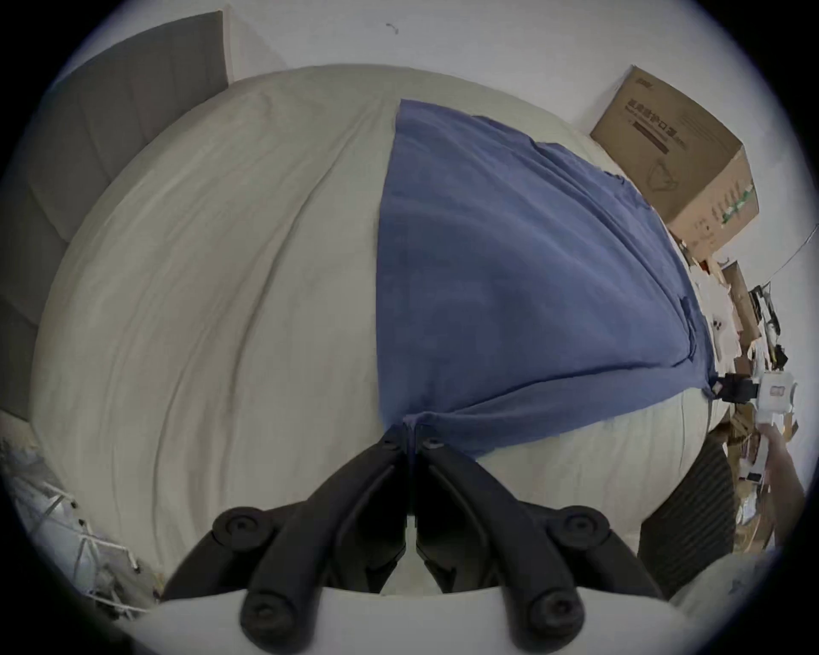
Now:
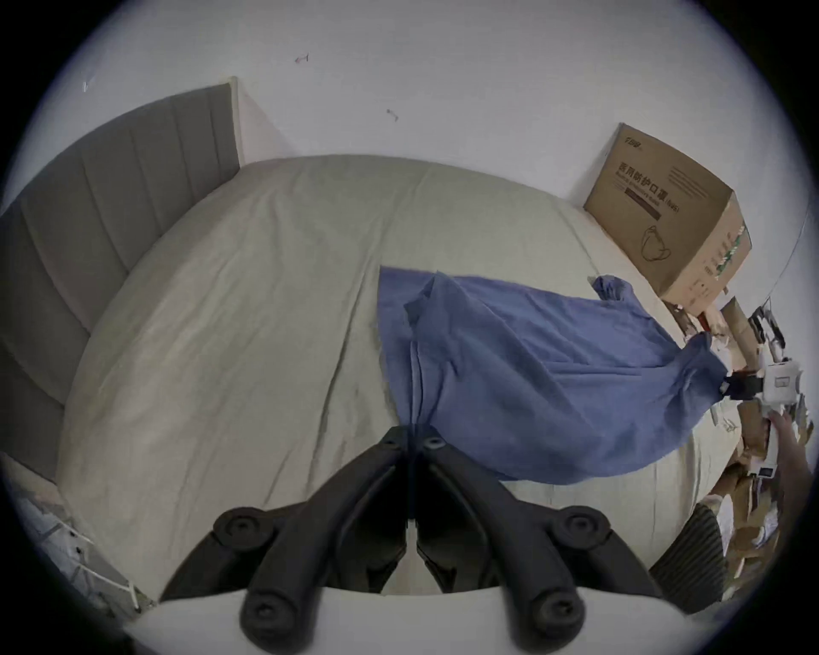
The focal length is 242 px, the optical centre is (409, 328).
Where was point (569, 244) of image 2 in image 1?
[578, 150]
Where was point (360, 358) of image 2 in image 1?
[360, 172]
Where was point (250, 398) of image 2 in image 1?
[221, 218]
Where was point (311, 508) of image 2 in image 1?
on the gripper
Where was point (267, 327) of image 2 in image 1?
[253, 161]
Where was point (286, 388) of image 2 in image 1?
[267, 200]
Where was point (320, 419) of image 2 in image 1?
[306, 223]
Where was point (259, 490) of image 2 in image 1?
[209, 317]
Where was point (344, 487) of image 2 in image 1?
on the gripper
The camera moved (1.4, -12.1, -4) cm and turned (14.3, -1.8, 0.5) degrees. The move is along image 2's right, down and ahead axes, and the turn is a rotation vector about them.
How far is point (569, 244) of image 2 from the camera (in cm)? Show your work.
In image 1: (578, 150)
Lens distortion: too large to triangulate
Depth by eye: about 53.2 cm
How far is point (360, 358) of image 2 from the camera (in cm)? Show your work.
In image 1: (360, 172)
Lens distortion: too large to triangulate
Depth by eye: about 25.5 cm
